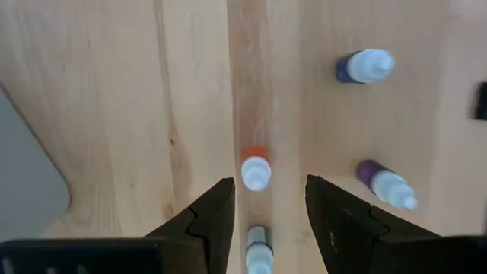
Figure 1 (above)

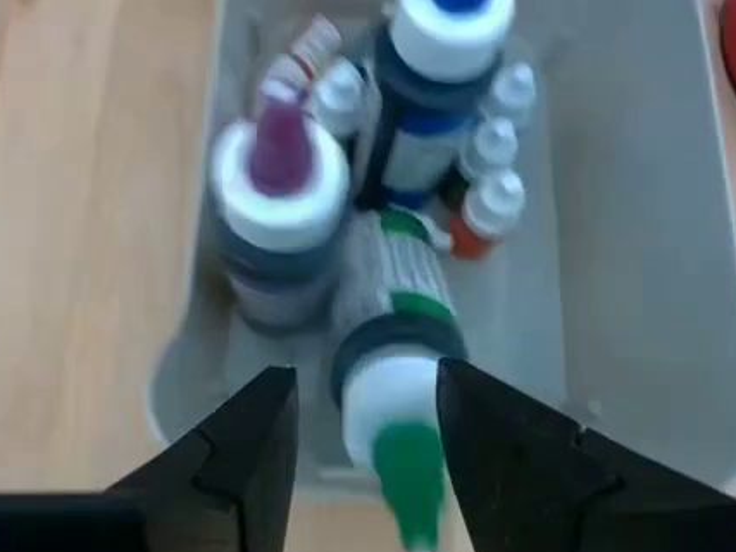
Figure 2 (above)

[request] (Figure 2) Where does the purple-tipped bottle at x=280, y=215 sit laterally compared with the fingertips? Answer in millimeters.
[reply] Roughly 18 mm to the left for the purple-tipped bottle at x=280, y=215.
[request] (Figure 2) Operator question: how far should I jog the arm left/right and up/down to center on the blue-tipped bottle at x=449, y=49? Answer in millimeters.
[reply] Move 20 mm to the right and 61 mm up to align with the blue-tipped bottle at x=449, y=49.
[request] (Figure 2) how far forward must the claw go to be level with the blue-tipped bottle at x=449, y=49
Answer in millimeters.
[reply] About 46 mm.
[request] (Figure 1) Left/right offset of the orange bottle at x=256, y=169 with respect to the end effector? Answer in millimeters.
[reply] Maybe 4 mm to the left.
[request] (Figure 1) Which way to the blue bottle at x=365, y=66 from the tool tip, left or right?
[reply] right
